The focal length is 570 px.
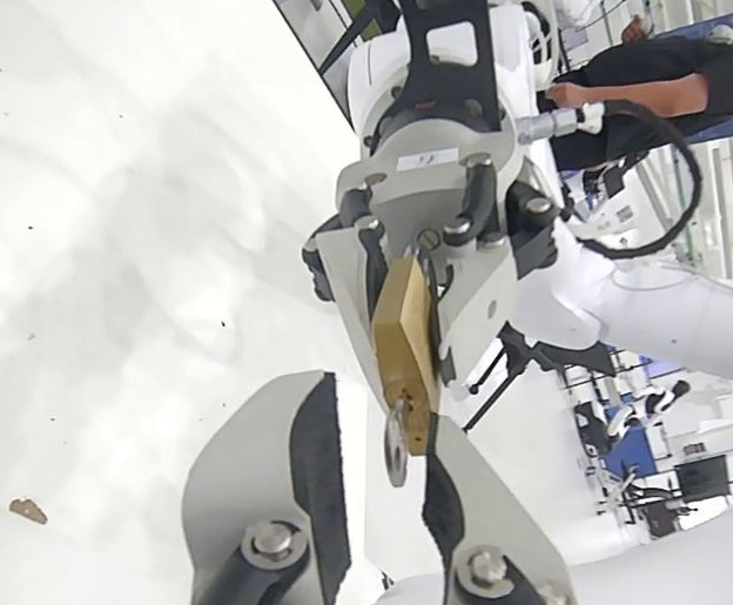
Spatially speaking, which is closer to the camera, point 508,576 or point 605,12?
point 508,576

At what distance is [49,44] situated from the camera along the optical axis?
1.054 ft

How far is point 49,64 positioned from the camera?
31.6 centimetres

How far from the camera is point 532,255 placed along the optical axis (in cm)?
19.1

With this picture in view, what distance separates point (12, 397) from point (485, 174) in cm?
19.4

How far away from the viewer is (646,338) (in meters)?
0.538

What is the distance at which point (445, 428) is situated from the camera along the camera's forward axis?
0.390 feet

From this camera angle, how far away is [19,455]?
0.211 metres

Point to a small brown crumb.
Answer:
[29,511]

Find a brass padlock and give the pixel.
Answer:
[408, 344]

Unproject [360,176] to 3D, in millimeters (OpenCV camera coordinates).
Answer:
(-2, -47, 229)

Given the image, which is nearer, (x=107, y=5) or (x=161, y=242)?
(x=161, y=242)

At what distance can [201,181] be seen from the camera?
39.8 centimetres

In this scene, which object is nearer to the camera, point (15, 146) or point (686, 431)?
point (15, 146)

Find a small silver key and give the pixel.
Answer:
[396, 443]

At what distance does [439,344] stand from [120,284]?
0.206 meters

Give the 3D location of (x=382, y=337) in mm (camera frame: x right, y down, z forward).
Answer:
(4, 8, 135)

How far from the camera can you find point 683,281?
1.726 ft

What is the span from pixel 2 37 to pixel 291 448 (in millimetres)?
290

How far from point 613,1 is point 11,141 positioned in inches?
102.38
